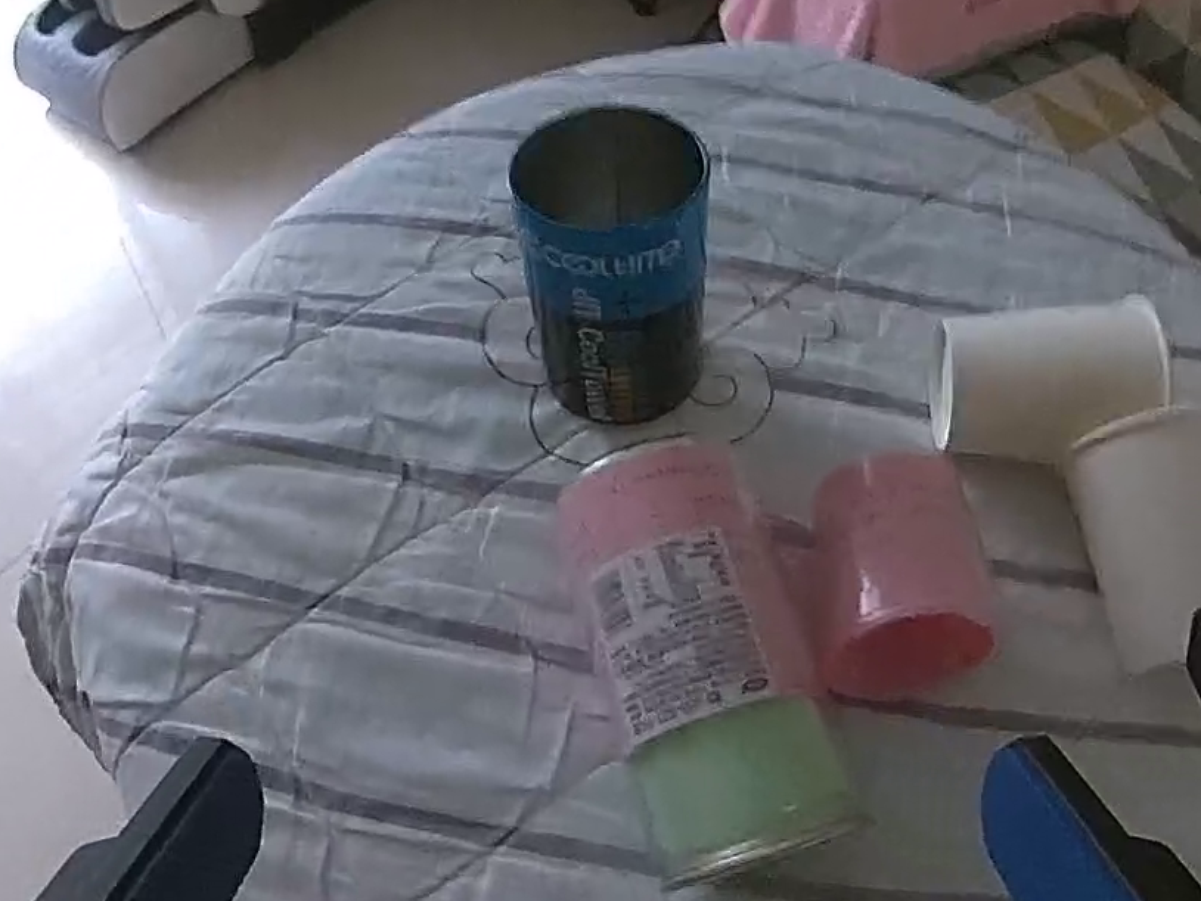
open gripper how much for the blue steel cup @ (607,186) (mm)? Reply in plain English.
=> The width of the blue steel cup @ (607,186) is 58 mm.
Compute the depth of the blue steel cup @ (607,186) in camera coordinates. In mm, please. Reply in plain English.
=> The camera sees the blue steel cup @ (607,186) at a depth of 298 mm.
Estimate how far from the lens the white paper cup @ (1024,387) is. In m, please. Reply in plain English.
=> The white paper cup @ (1024,387) appears at a camera distance of 0.307 m.
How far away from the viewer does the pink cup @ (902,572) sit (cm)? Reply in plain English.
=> In this image, the depth of the pink cup @ (902,572) is roughly 26.8 cm.
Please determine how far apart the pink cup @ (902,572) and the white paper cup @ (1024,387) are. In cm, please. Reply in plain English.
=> The estimated distance from the white paper cup @ (1024,387) to the pink cup @ (902,572) is 9.6 cm.
